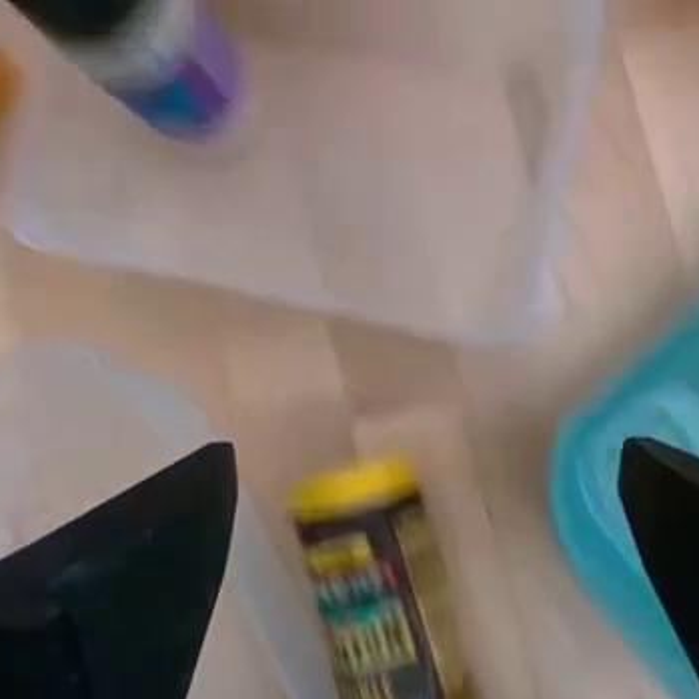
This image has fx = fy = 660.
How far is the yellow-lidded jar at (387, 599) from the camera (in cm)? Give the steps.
Real span: about 4.5 cm
Edge pixels: (320, 617), (446, 584)
Apparent span = sqrt((446 - 320)^2 + (617 - 584)^2) = 130 px
Depth = focal length * real span / apparent span = 660 * 4.5 / 130 = 22.8 cm
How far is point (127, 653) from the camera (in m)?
0.07
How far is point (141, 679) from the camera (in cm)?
7.2
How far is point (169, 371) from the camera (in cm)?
28.2
